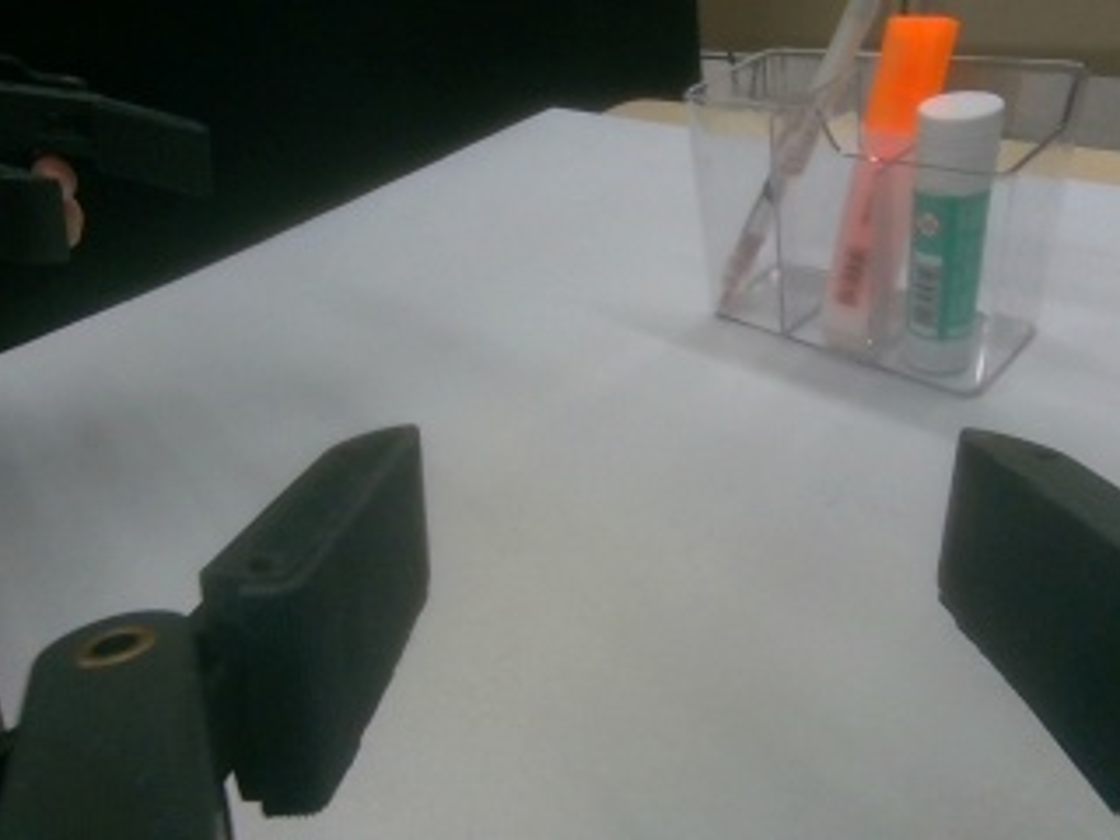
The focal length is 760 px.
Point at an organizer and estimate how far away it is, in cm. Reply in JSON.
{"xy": [782, 148], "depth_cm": 27.6}
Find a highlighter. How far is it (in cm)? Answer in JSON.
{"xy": [859, 306], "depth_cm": 29.4}
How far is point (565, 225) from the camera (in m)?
0.463
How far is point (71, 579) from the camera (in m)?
0.286
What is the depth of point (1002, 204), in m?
0.233
